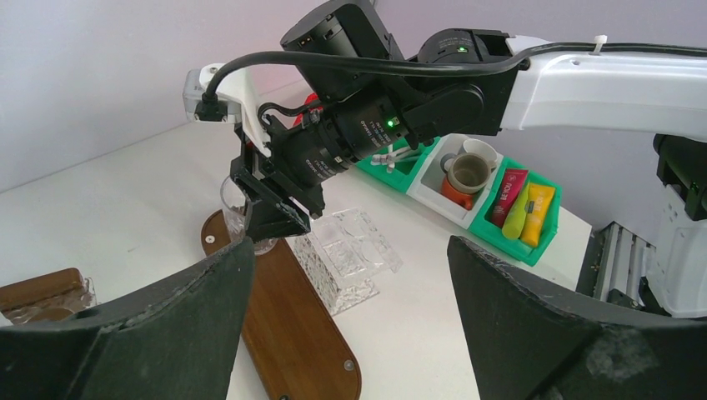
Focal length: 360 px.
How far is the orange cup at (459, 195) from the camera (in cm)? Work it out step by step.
True span ~ 6.2 cm
Edge pixels: (442, 184), (472, 204)
Apparent span = sqrt((472 - 442)**2 + (204 - 184)**2) = 36 px
Distance = focal length * true span / apparent span = 360 * 6.2 / 36 = 62.0 cm
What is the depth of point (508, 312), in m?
0.092
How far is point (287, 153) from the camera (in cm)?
30.6
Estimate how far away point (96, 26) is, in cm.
43.0
